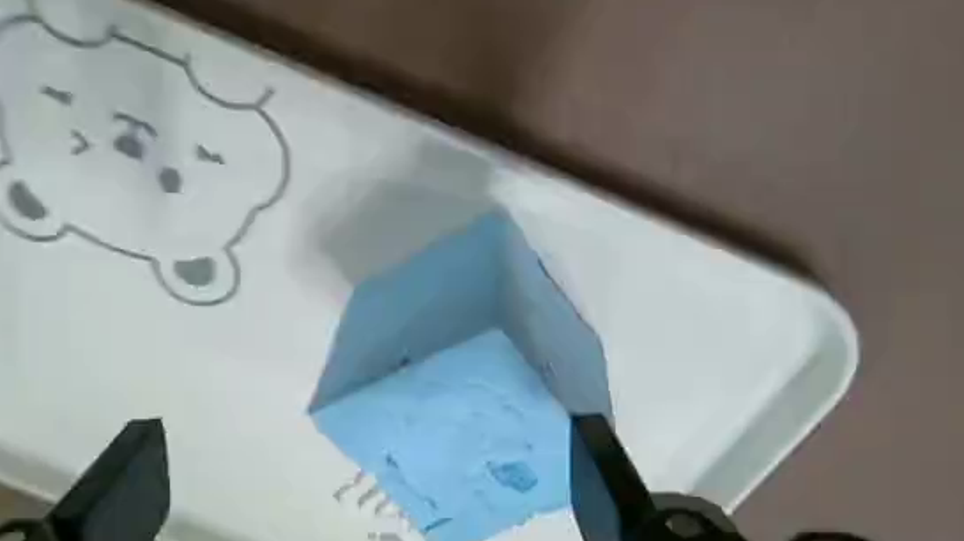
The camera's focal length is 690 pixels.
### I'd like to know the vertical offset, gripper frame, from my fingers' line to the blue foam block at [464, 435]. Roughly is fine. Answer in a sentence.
Jog 8 millimeters down.

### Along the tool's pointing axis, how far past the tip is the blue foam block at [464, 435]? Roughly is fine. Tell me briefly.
9 millimeters along the approach axis.

